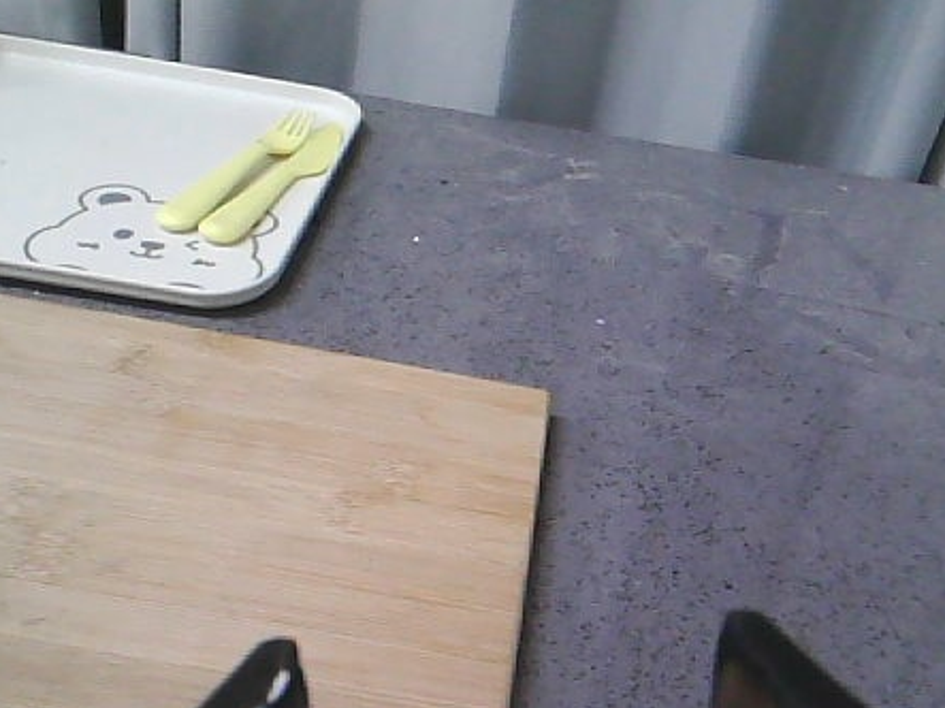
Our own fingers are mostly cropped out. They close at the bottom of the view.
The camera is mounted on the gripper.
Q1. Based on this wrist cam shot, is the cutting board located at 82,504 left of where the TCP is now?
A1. Yes.

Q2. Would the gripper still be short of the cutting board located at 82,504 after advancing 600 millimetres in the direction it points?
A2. No.

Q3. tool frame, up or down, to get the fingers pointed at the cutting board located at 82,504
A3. Down.

